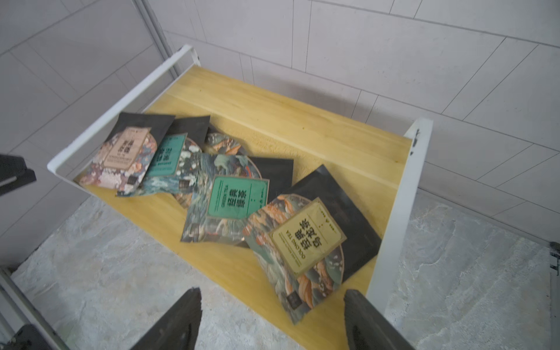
(1) The point at x=456, y=223 is how far from the camera? Use cm.
Solution: 48
(2) Could you check if the point at x=108, y=62 is closer to the camera than 100 centimeters? Answer yes or no.
Solution: Yes.
(3) Checking: how far is the point at x=462, y=224 from the point at x=108, y=62? Use cm.
Solution: 103
(4) Please determine how far apart the point at x=456, y=223 and the point at x=126, y=40 are. Use cm.
Solution: 101
(5) the depth at the point at x=126, y=40? Use cm.
Solution: 58
(6) Which is the closer of the two, the point at x=437, y=62 or the point at x=462, y=224?
Solution: point at x=437, y=62
(7) camera distance: the point at x=488, y=78 less than the point at x=64, y=264? Answer yes or no.
Solution: Yes.
